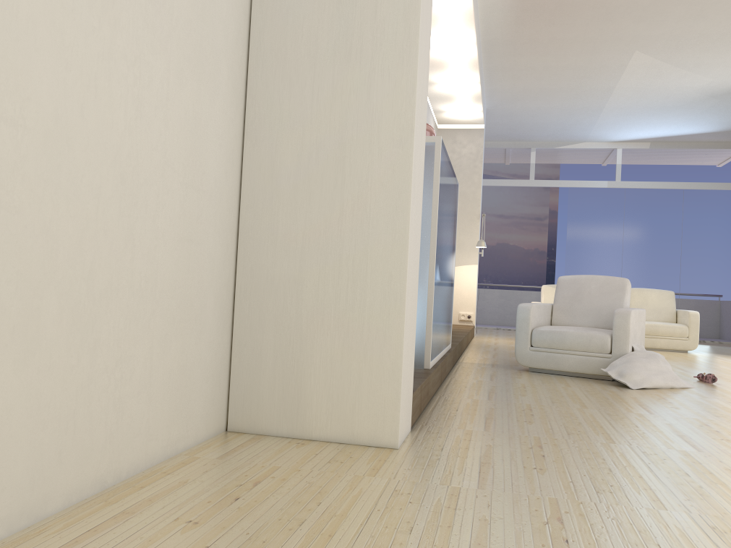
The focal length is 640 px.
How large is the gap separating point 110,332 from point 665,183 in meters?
11.7

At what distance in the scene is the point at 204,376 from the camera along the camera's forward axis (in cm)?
244

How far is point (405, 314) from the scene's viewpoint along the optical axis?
2.52m

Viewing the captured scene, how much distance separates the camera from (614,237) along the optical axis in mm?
11823

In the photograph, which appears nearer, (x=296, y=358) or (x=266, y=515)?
(x=266, y=515)

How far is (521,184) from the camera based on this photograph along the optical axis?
12172 millimetres

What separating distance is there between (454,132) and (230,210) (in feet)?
25.5

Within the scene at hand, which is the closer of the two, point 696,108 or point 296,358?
point 296,358

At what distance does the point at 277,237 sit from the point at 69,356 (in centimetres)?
111

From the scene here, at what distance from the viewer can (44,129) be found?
1.54m

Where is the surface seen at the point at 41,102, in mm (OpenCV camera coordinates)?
(-769, -408, 1522)

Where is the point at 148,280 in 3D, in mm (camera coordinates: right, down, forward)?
(-684, 22, 2020)

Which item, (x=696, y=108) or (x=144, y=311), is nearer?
(x=144, y=311)

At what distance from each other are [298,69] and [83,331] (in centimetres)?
144

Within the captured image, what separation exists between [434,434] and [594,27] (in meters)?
5.77

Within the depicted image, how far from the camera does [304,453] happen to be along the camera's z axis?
236 cm

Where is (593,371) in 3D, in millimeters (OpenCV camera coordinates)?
(1816, 773, 5100)

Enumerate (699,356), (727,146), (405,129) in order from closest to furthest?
(405,129) < (699,356) < (727,146)

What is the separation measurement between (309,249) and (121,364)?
934 millimetres

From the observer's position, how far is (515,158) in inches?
523

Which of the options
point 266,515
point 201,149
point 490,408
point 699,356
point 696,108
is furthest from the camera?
point 696,108

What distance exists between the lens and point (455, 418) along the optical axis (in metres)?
3.19

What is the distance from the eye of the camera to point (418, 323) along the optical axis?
12.6ft
